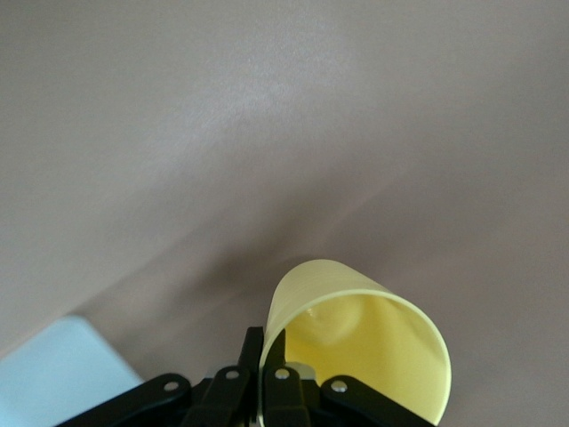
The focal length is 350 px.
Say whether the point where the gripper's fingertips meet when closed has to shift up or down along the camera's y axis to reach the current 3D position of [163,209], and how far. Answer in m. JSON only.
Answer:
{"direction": "up", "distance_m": 0.067}

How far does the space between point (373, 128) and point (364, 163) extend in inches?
0.93

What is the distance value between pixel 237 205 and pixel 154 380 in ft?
0.437

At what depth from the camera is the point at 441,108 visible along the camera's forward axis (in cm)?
23.2

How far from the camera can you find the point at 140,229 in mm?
226

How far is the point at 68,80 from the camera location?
20.5 cm

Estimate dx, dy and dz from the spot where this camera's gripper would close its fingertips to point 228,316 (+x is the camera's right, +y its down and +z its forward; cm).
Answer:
(-3.1, 0.8, 8.0)

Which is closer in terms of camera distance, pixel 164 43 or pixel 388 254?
pixel 164 43

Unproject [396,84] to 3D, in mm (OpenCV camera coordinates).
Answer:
(72, -87, 226)

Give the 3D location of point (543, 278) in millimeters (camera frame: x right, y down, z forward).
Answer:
(201, 48, 267)

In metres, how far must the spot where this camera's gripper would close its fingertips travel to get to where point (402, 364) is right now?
0.069

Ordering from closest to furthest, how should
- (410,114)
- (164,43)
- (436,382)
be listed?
(436,382)
(164,43)
(410,114)

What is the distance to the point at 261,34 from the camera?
21.1 centimetres

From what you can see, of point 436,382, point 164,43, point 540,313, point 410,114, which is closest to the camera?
point 436,382

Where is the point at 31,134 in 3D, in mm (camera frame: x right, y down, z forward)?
(-156, -50, 208)

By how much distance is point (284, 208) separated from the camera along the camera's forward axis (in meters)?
0.234

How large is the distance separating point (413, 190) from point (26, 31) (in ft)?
0.849

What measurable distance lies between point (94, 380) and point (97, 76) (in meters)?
0.204

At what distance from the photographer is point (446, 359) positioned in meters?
0.141

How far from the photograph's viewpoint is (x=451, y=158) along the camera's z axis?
0.788ft

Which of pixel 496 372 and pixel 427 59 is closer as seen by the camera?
pixel 427 59

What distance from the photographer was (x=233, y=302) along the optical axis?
0.798ft

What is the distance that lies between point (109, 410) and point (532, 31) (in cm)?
30.9

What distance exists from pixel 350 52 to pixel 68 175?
195 mm

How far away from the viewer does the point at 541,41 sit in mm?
231

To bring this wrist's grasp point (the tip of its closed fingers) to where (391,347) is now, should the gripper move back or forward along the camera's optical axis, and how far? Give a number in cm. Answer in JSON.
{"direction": "forward", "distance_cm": 1.9}
